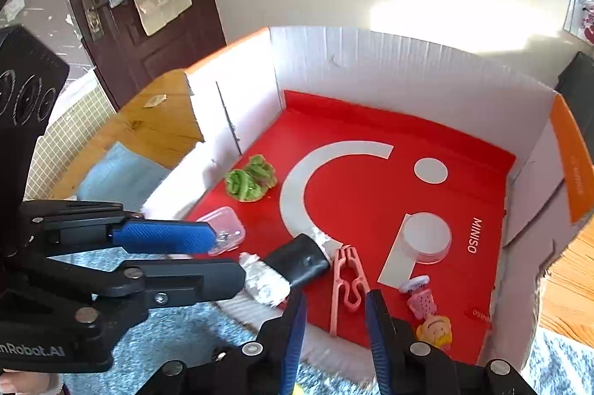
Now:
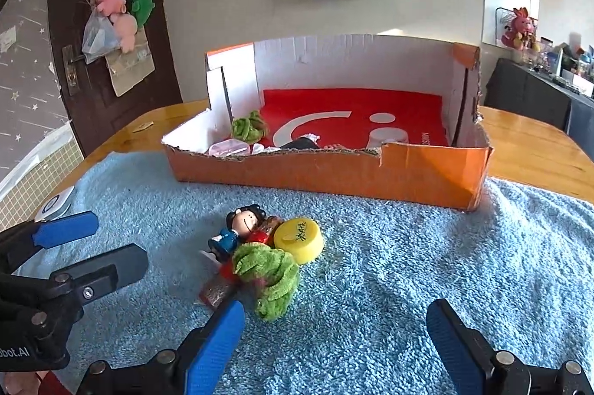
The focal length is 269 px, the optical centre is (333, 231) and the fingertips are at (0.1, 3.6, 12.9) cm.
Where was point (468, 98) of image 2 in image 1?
[540, 228]
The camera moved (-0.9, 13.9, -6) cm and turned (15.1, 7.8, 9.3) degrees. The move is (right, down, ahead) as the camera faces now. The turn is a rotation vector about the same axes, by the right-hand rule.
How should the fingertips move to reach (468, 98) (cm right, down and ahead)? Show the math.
Match in image 1: (540, 228)
Lens distortion: too large to triangulate
Depth by eye: about 20.5 cm
Right of the camera: about 12.5 cm
Down from the camera: about -12.3 cm
From the fingertips = (right, down, depth) - fingertips = (12.5, -12.3, 20.5) - (0.1, 3.6, 12.9) = (12.4, -15.9, 7.6) cm
Would closing now pinch that exact spot? no
